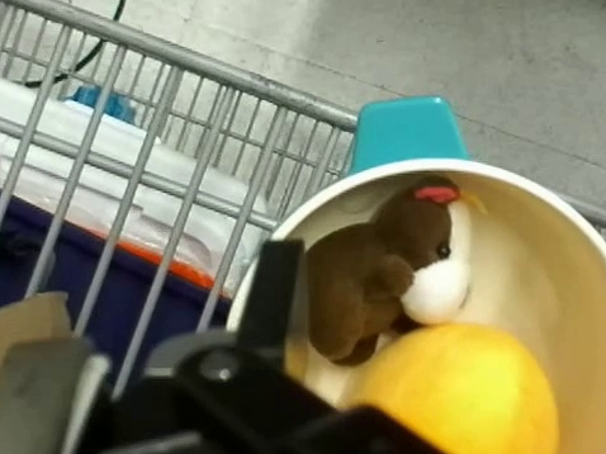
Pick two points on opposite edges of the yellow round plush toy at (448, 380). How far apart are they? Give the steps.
Physical size ≈ 5.9 cm
Edge pixels: (386, 347), (559, 440)
Size in pixels = √((559 − 386)² + (440 − 347)²) = 196 px
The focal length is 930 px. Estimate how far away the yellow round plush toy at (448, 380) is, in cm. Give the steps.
Depth = focal length × physical size ÷ size in pixels = 930 × 5.9 ÷ 196 = 28.0 cm
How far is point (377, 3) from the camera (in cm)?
104.0
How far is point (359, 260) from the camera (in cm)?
28.4
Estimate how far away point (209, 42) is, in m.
1.04
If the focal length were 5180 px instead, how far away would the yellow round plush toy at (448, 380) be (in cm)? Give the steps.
Depth = focal length × physical size ÷ size in pixels = 5180 × 5.9 ÷ 196 = 155.9 cm
